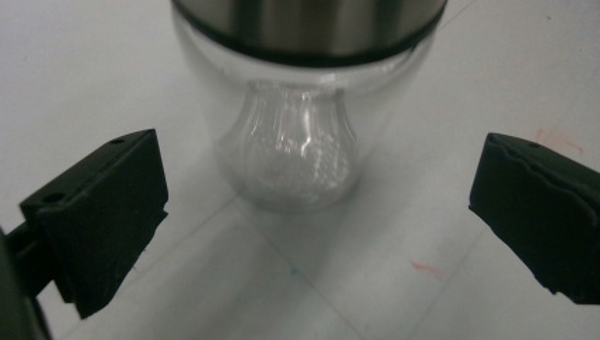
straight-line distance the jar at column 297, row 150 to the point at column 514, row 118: 12.8 cm
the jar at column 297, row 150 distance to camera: 15.5 cm
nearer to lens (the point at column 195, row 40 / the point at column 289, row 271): the point at column 289, row 271
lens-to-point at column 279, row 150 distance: 15.4 cm
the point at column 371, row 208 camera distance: 14.3 cm
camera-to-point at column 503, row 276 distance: 13.3 cm
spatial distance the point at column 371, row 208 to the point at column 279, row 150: 5.3 cm
